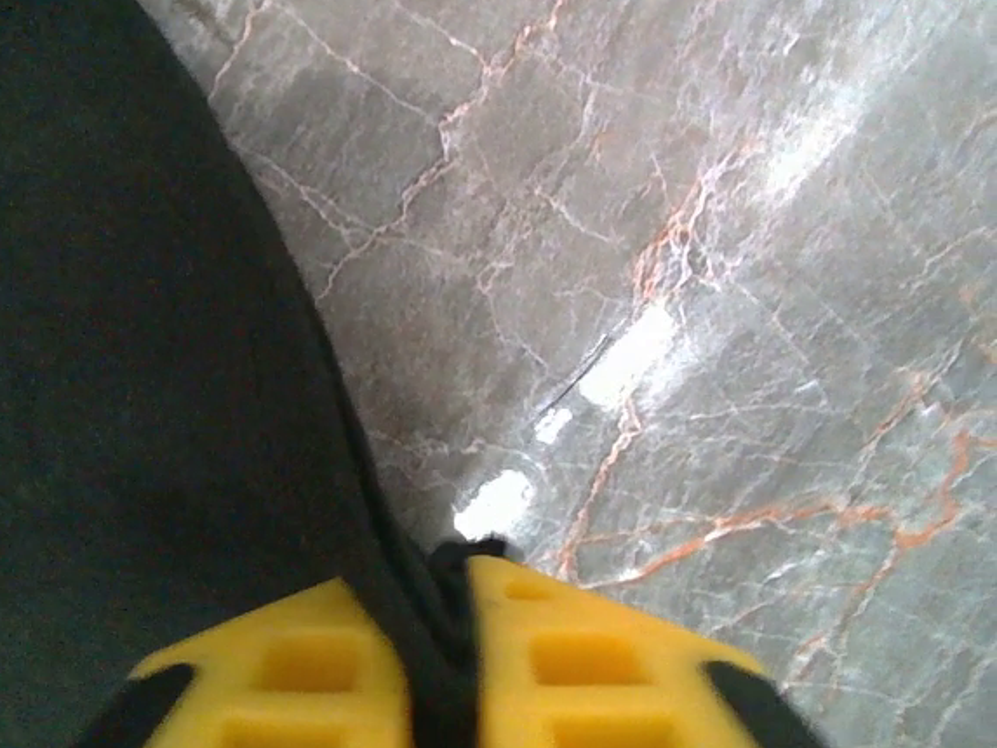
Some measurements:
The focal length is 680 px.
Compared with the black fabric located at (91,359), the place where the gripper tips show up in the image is lower.
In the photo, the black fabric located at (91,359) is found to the left of the gripper.
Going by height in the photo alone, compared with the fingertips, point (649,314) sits higher.
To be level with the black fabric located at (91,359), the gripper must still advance 0.02 m.
